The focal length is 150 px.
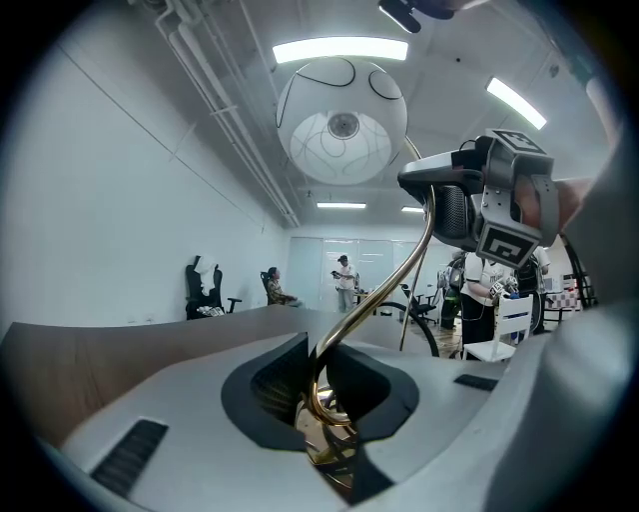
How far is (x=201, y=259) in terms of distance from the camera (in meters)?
1.641

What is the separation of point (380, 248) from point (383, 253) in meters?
0.175

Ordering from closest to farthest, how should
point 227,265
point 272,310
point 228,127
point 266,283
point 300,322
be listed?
1. point 300,322
2. point 272,310
3. point 228,127
4. point 227,265
5. point 266,283

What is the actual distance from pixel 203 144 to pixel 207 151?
0.117m

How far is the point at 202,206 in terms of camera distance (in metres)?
1.695

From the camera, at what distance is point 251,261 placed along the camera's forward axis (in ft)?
9.872

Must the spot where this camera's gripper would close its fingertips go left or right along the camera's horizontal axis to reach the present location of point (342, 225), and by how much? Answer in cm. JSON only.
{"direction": "right", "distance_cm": 74.8}

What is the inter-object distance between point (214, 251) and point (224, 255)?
22.7 cm

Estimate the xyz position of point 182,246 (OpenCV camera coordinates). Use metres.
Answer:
(-1.645, -0.113, 1.445)

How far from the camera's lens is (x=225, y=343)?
328mm

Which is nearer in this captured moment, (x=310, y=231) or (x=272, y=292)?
(x=272, y=292)

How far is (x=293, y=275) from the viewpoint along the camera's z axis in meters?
4.481

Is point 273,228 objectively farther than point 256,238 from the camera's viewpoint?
Yes

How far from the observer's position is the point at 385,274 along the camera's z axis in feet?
13.610

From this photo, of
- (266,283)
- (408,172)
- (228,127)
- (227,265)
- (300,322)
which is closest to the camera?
(408,172)

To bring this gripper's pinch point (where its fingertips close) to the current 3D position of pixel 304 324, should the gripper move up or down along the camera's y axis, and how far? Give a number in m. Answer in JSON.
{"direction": "down", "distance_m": 0.245}

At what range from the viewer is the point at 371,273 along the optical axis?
421.1 centimetres

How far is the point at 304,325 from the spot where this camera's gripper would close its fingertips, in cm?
55.3

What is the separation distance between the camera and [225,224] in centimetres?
218.9

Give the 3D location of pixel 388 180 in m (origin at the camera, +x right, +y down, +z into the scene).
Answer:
(1.827, -1.969, 3.483)

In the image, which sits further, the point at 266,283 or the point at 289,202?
the point at 289,202

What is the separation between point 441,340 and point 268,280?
11.216 feet

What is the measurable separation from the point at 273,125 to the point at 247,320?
3.245 m

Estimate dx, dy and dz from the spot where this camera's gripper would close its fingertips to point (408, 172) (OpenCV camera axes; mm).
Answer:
(102, -155, 44)

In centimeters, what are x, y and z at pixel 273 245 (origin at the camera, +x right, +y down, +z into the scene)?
(-125.5, -28.4, 401.6)

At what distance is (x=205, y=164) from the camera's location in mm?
1599

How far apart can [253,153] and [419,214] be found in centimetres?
494.4
